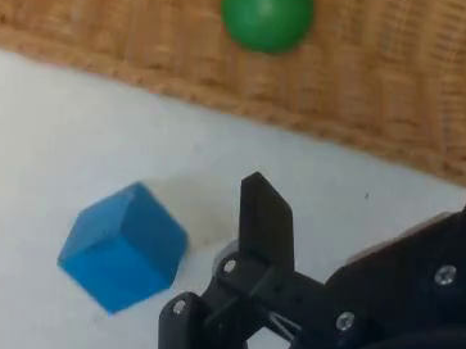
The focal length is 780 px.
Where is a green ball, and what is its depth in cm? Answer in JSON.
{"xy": [268, 5], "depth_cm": 34.1}
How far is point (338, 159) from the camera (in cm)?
45.0
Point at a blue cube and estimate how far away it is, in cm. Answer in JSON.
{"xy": [126, 245], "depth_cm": 43.8}
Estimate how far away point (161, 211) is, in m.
0.48
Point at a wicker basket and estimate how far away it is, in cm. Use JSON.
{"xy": [402, 75], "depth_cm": 39.2}
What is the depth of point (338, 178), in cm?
45.8
